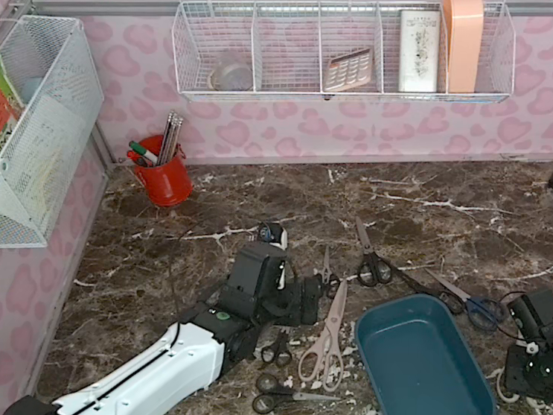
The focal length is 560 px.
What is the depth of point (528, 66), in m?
1.098
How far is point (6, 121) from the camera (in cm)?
82.0
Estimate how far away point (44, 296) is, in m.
1.043
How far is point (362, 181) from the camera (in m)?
1.198
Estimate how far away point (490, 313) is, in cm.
98.3
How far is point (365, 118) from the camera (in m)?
1.189
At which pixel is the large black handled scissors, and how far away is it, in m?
(374, 270), 1.047 m
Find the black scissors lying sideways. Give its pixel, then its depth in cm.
(264, 401), 89.1 cm
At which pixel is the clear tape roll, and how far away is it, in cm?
(228, 75), 94.7 cm
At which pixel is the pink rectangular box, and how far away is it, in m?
(464, 13), 0.824 m
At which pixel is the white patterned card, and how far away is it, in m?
(419, 33), 0.935 m
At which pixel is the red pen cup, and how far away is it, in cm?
(168, 182), 113.4 cm
